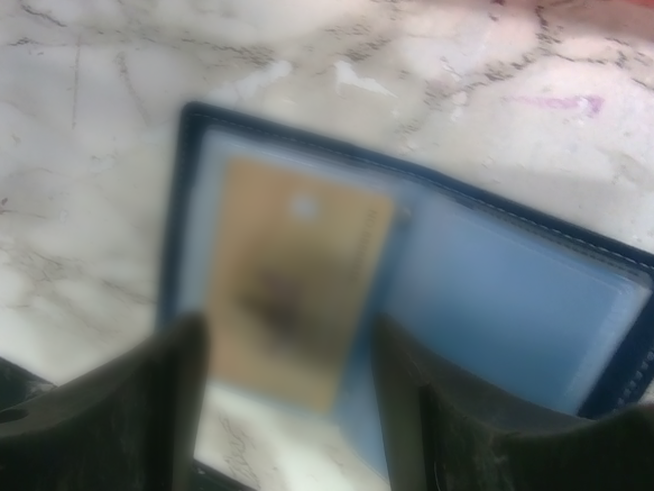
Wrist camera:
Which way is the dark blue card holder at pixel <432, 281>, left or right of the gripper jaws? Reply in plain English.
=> Going by the photo, right.
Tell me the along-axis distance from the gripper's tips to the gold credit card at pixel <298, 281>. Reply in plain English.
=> 0.6 in in the pointing direction.
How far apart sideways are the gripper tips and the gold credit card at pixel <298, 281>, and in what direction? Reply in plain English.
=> Approximately 0.1 in to the right.
